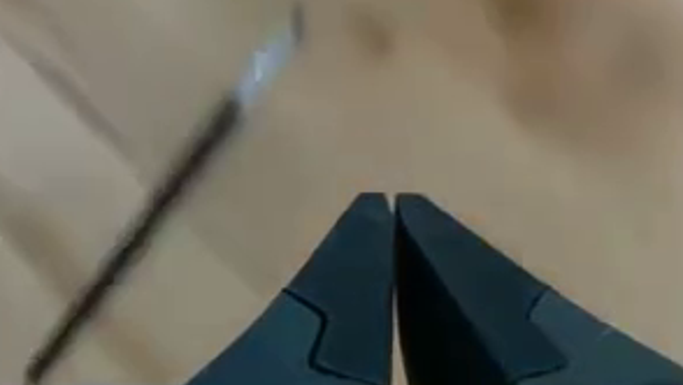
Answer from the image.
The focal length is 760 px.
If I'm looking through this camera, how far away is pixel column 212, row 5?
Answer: Around 26cm
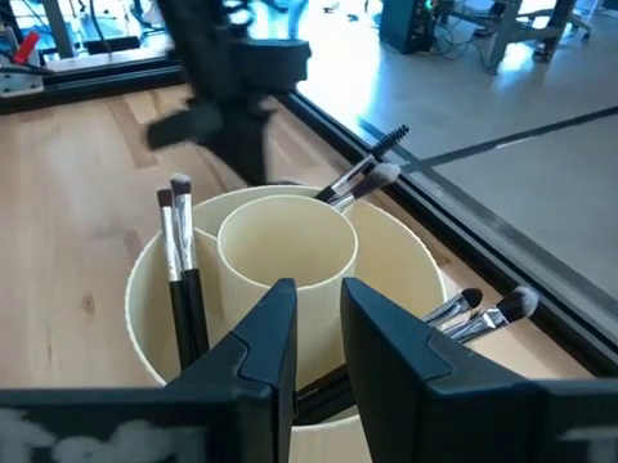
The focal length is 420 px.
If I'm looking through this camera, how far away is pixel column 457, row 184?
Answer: Around 194cm
